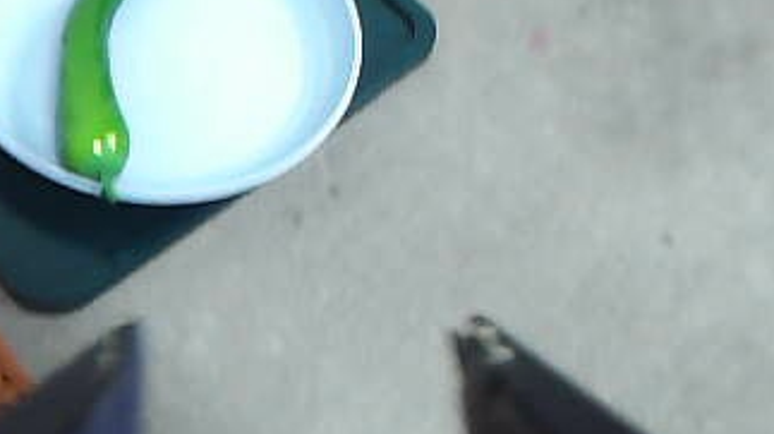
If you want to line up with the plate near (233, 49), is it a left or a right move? Left.
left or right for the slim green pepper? Left.
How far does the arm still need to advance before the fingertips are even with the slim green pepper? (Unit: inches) About 14 in.
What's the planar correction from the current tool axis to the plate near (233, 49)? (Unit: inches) Left by 1 in, down by 3 in.
